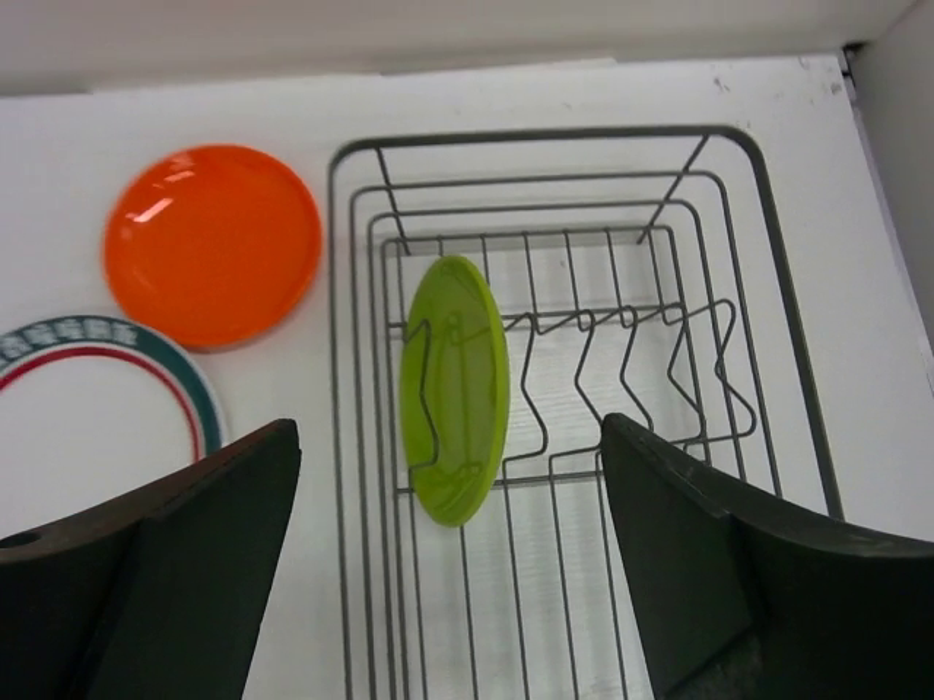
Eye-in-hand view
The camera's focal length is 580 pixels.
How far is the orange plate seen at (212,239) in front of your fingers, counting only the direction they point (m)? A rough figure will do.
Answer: Roughly 0.25 meters.
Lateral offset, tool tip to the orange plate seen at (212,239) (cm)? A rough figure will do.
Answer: Left: 18 centimeters.
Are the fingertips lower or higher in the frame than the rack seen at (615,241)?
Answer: Lower.
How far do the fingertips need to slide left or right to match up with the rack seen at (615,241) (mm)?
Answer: Right: 116 millimeters.
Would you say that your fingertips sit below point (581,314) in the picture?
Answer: Yes.
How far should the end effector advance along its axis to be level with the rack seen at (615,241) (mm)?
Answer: Roughly 262 millimeters.
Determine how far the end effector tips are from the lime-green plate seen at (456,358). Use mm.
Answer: Roughly 153 millimeters.
